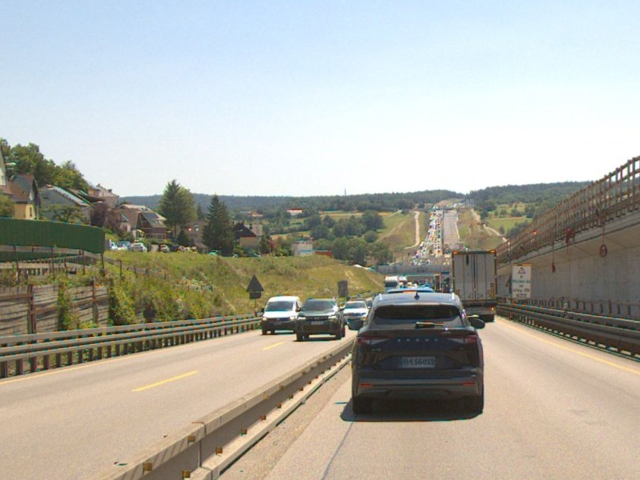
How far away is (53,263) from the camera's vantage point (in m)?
39.7

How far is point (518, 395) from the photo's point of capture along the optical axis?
1776 cm

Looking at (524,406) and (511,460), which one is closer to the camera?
(511,460)

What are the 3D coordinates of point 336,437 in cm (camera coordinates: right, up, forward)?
(18, -214, 1273)

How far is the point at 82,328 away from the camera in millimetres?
36620

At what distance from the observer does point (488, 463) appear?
10.6 m

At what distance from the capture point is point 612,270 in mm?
52628

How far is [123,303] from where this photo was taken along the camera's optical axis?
4184 cm

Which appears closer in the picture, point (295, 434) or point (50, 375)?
point (295, 434)

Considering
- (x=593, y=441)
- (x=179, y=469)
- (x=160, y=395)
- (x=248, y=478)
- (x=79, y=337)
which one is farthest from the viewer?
(x=79, y=337)

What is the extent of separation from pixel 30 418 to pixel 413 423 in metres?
5.87

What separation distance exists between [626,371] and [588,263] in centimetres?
3782

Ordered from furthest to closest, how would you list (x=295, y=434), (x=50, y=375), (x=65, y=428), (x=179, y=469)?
(x=50, y=375) > (x=65, y=428) > (x=295, y=434) > (x=179, y=469)

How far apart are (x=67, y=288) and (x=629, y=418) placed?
24.6m

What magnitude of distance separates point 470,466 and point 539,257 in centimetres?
6925

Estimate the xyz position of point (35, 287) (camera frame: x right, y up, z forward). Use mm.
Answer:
(-8022, -1314, 32954)

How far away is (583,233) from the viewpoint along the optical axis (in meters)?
54.8

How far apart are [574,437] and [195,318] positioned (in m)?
45.8

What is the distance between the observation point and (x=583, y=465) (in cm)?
1024

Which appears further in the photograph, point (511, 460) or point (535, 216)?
point (535, 216)

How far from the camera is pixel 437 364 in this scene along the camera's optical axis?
47.3 feet

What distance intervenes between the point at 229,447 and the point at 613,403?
7071 mm

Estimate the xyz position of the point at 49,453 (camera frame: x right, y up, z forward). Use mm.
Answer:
(-2875, -2185, 12311)
